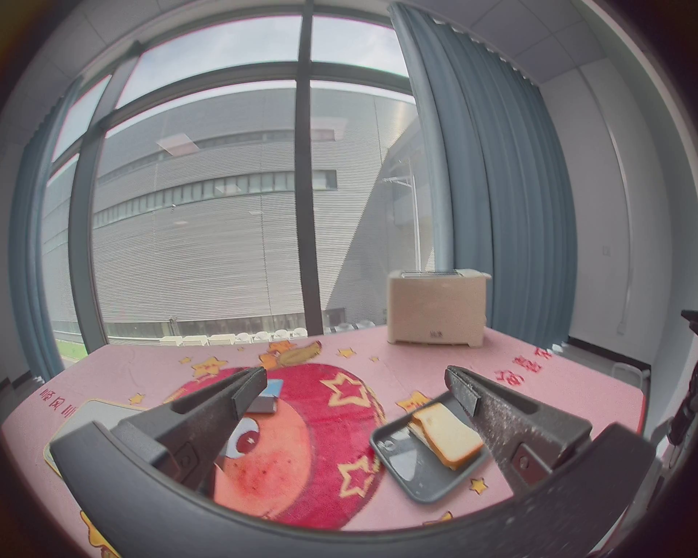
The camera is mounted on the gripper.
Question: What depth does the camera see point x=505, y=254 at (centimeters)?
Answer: 82.8 centimeters

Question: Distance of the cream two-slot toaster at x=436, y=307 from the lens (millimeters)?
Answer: 388 millimeters

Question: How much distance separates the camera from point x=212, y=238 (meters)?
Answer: 0.736 meters

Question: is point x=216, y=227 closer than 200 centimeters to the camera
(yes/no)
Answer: yes

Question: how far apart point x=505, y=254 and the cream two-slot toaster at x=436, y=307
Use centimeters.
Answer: 80.2 centimeters

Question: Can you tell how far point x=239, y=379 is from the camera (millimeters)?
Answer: 80 millimeters

